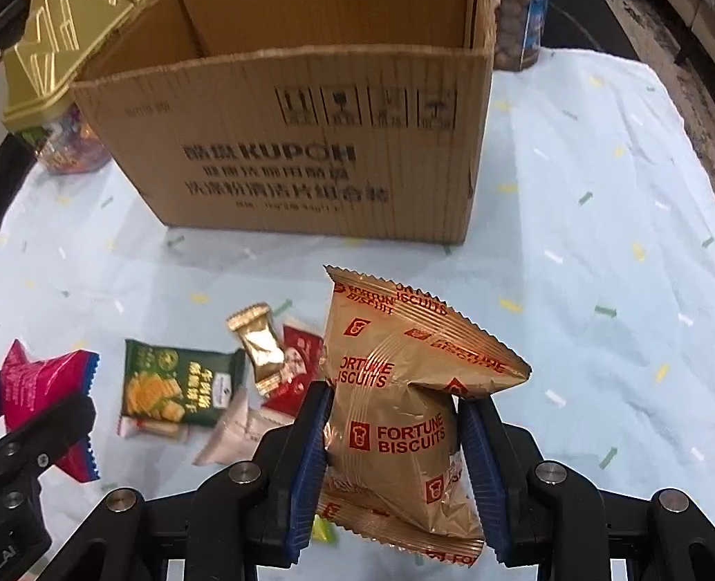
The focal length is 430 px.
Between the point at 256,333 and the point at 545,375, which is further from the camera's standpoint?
the point at 256,333

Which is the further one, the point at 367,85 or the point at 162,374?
the point at 162,374

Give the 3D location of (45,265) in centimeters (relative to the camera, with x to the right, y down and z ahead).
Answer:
(-30.0, -2.0, 32.9)

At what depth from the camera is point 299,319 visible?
271 millimetres

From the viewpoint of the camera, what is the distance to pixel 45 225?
1.157 ft

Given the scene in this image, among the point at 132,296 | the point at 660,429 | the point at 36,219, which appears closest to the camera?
the point at 660,429

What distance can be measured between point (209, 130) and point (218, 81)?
0.119ft

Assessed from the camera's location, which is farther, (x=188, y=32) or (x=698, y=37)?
(x=698, y=37)

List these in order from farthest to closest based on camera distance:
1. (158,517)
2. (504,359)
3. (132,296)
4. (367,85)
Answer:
(132,296), (367,85), (504,359), (158,517)

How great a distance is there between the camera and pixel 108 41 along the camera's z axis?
0.206 m

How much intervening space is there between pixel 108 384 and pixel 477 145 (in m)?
0.289

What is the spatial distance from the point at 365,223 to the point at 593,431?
0.630ft

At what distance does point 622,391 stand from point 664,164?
20.9 cm

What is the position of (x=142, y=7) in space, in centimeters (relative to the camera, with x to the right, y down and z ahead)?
(-16.0, -19.9, 22.8)

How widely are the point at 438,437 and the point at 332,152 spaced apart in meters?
0.157

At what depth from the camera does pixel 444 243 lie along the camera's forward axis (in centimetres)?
27.9

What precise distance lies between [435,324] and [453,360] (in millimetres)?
12

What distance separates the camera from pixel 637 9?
107.4 centimetres

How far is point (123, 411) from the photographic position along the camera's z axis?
0.791ft

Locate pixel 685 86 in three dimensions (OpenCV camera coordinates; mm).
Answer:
(954, -604, 870)

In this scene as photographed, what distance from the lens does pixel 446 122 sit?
0.585ft

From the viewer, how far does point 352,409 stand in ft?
0.340

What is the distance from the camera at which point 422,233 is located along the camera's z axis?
269mm
